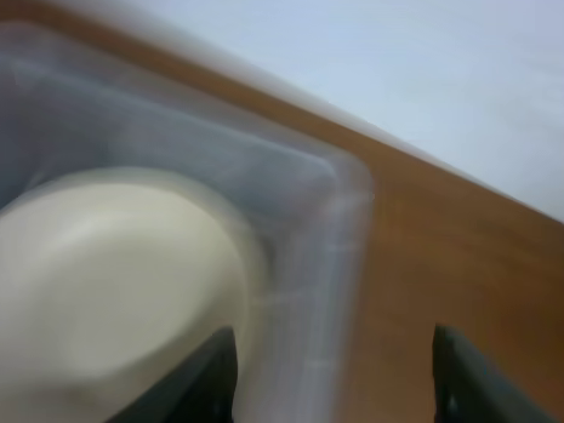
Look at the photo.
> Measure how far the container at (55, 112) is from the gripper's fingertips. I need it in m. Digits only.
0.34
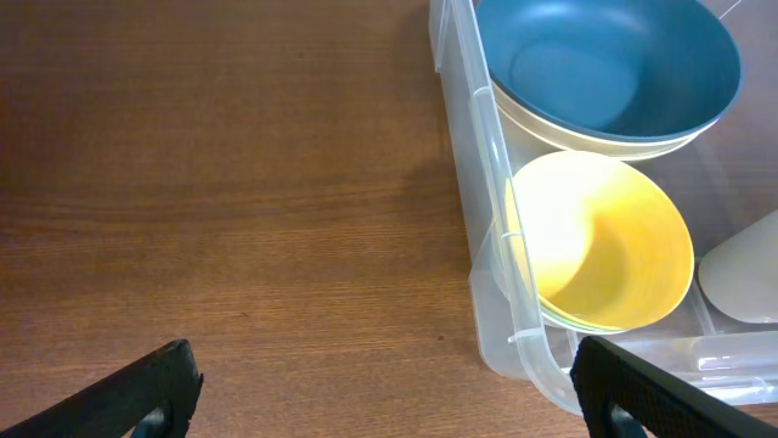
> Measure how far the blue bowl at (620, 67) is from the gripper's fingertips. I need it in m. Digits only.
0.38
